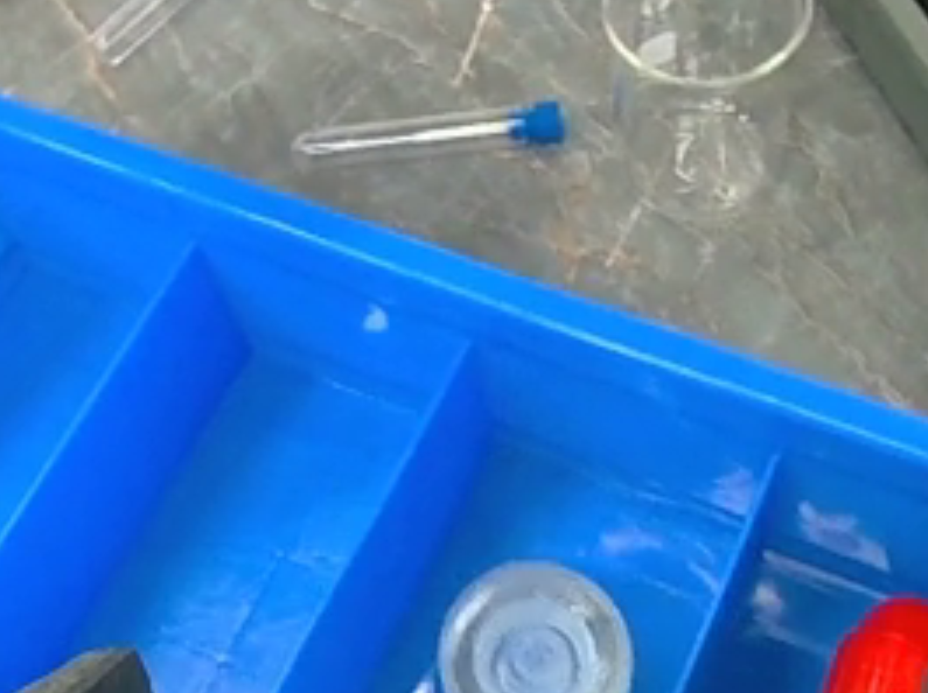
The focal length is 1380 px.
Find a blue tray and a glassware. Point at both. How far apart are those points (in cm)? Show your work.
Blue tray: at (40, 393), depth ≈ 41.2 cm
Glassware: at (709, 12), depth ≈ 46.6 cm
Gap across the image ≈ 24.7 cm
Depth gap = 46.6 - 41.2 = 5.4 cm
Total distance = √(gap across the image² + depth gap²) = √(24.7² + 5.4²) = 25.3 cm
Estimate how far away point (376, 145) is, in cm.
45.1
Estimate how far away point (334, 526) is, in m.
0.389
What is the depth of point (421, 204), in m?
0.440
